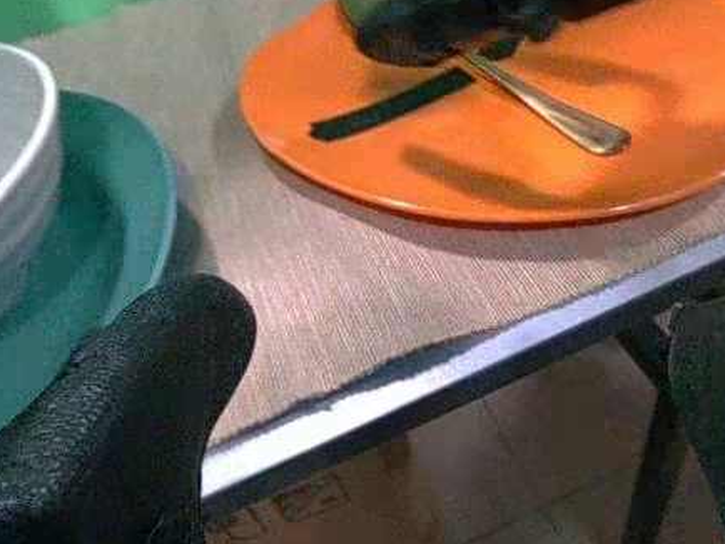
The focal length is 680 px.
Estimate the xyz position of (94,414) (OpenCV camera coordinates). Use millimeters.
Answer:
(-25, 13, 64)

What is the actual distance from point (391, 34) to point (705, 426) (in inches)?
6.16

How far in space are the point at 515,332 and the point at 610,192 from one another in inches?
2.37

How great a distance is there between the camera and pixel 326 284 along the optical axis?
0.233 metres

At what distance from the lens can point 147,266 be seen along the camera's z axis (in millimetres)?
215

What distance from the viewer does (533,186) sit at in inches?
9.34

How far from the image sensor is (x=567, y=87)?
27.3 centimetres

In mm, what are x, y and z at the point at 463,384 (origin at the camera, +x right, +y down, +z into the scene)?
(31, 34, 206)

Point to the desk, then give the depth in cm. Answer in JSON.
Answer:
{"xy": [525, 354], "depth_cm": 20.8}

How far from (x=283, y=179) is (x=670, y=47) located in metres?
0.170

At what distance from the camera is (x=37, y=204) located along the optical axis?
21.1 centimetres

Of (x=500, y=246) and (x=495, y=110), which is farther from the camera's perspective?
(x=495, y=110)

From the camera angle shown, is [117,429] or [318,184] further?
[318,184]

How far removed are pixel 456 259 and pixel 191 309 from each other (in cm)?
15.5

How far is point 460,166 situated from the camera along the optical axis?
0.829 feet

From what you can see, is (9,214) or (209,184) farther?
(209,184)

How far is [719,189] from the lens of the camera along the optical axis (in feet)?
0.746

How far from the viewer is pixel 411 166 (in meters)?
0.256
